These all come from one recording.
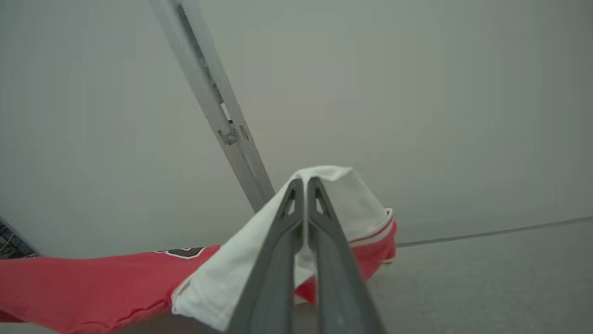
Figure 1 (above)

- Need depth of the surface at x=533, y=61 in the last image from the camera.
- 36 cm
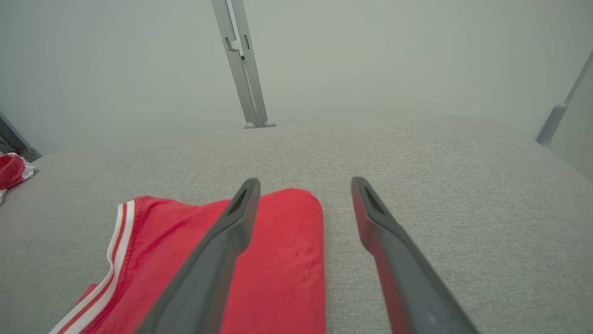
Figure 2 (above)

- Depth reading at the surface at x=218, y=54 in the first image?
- 43 cm
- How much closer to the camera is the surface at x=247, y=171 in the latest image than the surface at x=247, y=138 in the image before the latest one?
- 16 cm
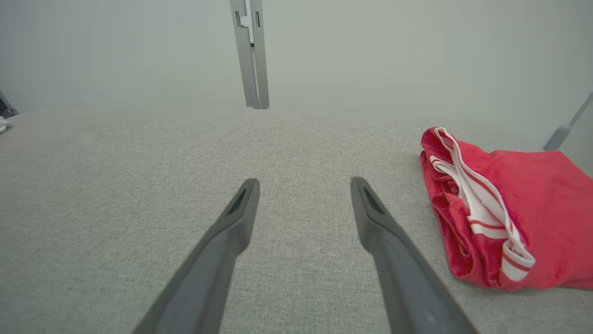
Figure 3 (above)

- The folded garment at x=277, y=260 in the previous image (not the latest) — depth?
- 19 cm
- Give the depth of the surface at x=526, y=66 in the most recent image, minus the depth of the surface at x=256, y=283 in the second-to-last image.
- 40 cm
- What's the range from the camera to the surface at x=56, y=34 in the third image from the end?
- 46 cm
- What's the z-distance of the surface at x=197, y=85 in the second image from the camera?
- 72 cm
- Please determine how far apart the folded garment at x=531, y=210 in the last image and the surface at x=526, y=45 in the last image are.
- 64 cm
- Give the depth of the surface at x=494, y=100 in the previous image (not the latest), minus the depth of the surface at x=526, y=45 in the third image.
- 12 cm
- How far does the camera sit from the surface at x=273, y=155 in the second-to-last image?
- 37 cm
